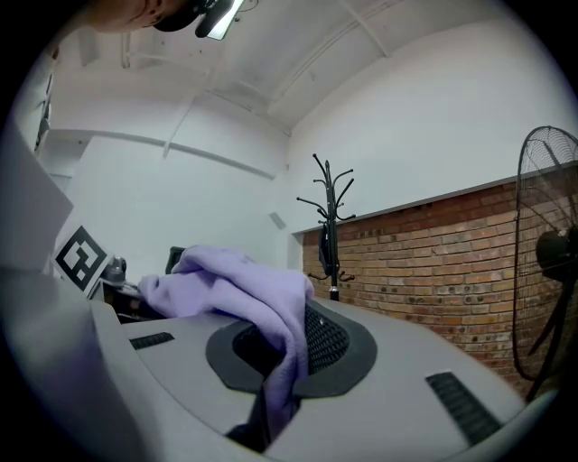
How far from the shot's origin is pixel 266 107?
5.428ft

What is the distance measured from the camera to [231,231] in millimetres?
1267

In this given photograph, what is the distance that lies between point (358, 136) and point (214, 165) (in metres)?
1.401

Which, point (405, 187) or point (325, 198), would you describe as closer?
point (405, 187)

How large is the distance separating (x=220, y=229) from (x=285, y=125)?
1871 mm

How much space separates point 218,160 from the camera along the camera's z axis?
127.4 cm

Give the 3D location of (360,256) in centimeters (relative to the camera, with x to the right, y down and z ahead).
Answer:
(52.8, 20.4, 96.9)

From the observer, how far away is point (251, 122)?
5.075ft

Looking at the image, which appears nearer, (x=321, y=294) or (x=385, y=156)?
(x=385, y=156)

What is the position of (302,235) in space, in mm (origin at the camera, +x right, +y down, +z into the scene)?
(120, 69, 1575)

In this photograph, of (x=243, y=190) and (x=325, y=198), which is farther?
(x=243, y=190)

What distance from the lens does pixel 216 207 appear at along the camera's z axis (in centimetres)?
121.2

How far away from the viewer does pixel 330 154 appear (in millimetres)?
1190

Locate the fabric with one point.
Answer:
[243, 299]

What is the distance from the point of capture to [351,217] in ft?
2.378

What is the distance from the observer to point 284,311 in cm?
8.3

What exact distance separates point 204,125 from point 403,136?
1.901 meters

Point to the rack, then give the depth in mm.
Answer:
[330, 226], 717 mm

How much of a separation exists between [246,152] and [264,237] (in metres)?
1.045
